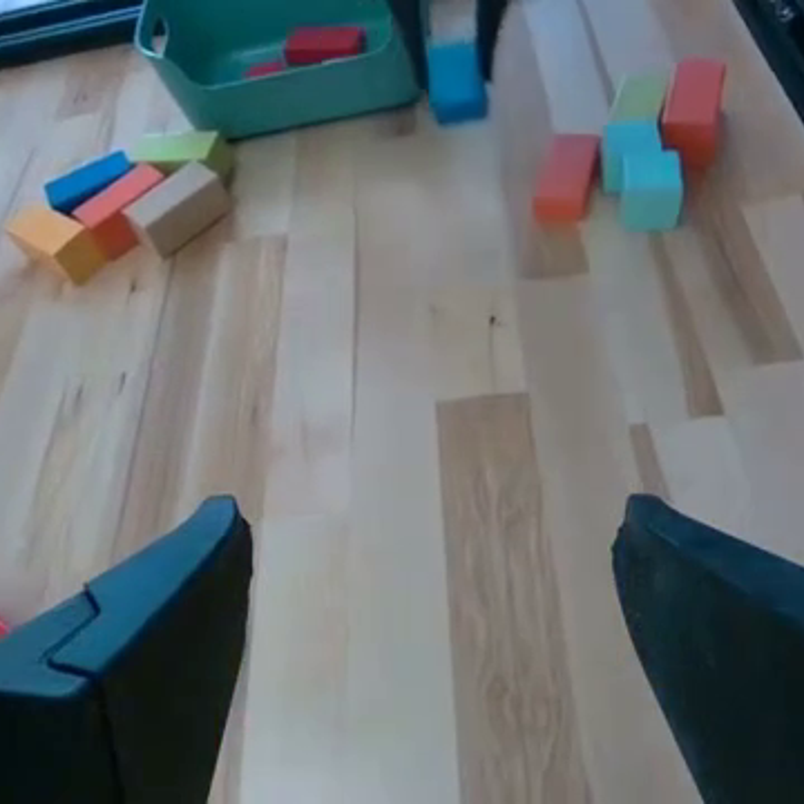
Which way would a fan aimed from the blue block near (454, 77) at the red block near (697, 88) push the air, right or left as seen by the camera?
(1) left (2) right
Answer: 2
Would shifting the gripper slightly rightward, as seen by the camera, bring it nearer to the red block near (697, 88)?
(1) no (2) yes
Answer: 2
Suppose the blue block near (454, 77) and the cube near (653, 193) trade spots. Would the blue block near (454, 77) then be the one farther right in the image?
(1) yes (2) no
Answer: 1
